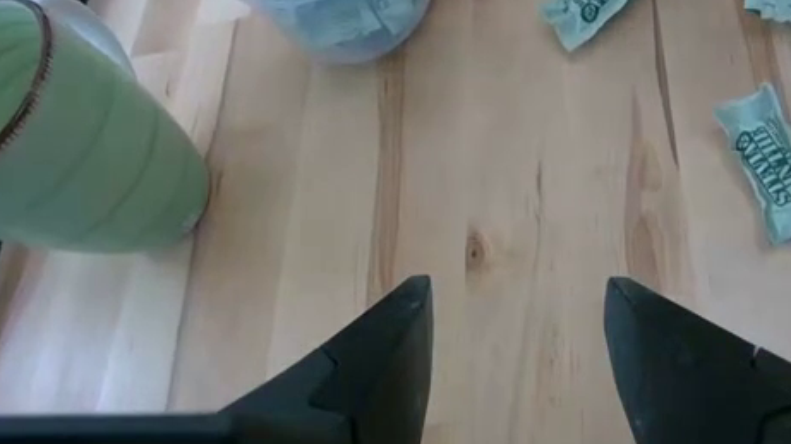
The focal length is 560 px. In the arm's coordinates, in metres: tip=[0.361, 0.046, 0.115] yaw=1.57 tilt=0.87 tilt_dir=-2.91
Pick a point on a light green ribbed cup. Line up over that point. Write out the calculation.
Light green ribbed cup: pixel (62, 167)
Going straight down, the gripper lands at: (579, 390)
Gap right in the image ≈ -0.167 m
Gap up in the image ≈ 0.071 m
Image right, in the arm's axes = (cos(yaw), sin(yaw)) = (cos(1.57), sin(1.57)) = (0.001, 1.000)
Image up, in the arm's axes = (-sin(yaw), cos(yaw)) = (-1.000, 0.001)
Move = gap right × image right + gap up × image up = -0.167 × (0.001, 1.000) + 0.071 × (-1.000, 0.001) = (-0.071, -0.167) m
Target = tip + move = (0.361, 0.046) + (-0.071, -0.167) = (0.290, -0.121) m
Length of the move = √((-0.071)² + (-0.167)²) = 0.181 m
Lined up before moving (within 0.02 m)? 0.181 ≥ 0.02, so no
